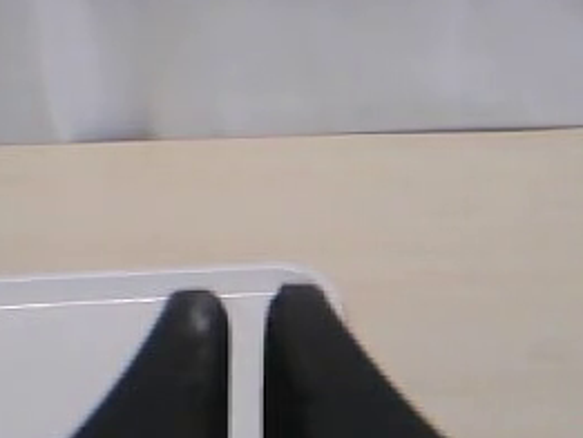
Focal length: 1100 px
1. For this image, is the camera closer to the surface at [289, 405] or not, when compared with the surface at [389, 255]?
yes
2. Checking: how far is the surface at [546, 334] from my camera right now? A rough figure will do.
54 centimeters
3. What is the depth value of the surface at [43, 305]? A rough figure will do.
56 centimeters
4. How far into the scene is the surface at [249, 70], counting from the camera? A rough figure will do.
72 centimeters
